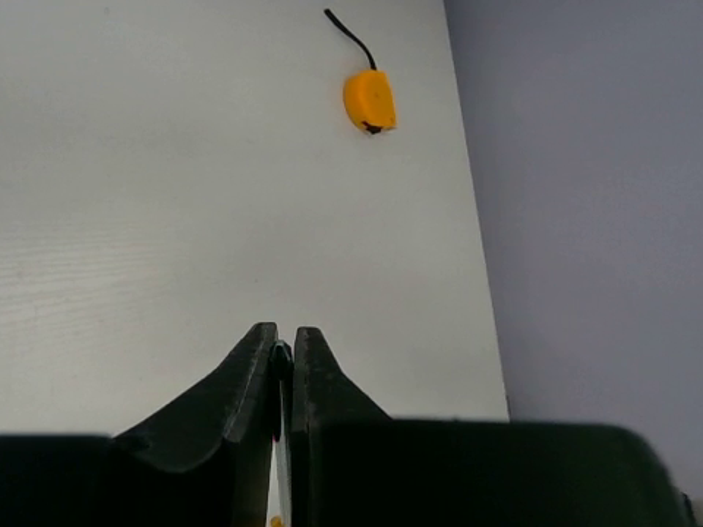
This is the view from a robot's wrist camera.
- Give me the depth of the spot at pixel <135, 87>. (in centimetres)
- 37.0 cm.
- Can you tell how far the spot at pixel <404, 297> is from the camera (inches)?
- 23.1 in.
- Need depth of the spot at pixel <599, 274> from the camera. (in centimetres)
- 71.6 cm.
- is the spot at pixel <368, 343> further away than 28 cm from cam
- Yes.
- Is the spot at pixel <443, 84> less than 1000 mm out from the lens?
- Yes.
